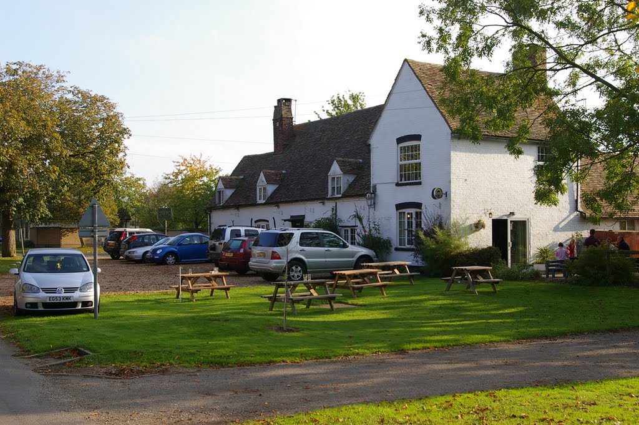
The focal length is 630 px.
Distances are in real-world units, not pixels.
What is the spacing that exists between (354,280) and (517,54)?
27.7 ft

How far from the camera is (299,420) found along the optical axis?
6.73m

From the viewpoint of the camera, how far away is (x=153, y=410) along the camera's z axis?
24.0 ft

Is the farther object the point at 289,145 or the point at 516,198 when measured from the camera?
the point at 289,145

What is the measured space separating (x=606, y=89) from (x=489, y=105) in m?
3.21

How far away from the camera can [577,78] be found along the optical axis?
18.9 metres

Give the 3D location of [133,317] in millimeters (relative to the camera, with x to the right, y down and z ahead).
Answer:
(-4173, 2356, 14164)

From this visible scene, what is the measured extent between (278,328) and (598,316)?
7830mm

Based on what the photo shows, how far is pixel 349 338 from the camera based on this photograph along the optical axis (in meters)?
12.0

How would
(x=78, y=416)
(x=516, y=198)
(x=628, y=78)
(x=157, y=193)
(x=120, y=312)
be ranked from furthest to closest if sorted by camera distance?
(x=157, y=193)
(x=516, y=198)
(x=628, y=78)
(x=120, y=312)
(x=78, y=416)

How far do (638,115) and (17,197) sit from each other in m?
24.9

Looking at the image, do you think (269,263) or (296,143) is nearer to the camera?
(269,263)

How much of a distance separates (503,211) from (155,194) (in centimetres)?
5510

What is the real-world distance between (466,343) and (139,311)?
7.91 metres

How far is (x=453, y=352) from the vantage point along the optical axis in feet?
35.8

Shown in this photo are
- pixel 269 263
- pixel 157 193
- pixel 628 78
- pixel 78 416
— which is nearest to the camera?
pixel 78 416

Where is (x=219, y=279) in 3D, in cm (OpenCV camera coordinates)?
(-383, 256, 2412)

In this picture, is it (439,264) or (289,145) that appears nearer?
(439,264)

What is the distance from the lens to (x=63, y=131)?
40906 mm

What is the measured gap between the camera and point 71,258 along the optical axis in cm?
1571

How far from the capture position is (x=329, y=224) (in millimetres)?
30125

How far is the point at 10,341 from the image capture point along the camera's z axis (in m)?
12.0

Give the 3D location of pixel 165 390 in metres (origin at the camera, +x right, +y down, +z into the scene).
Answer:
(-2.01, 2.33, 8.24)
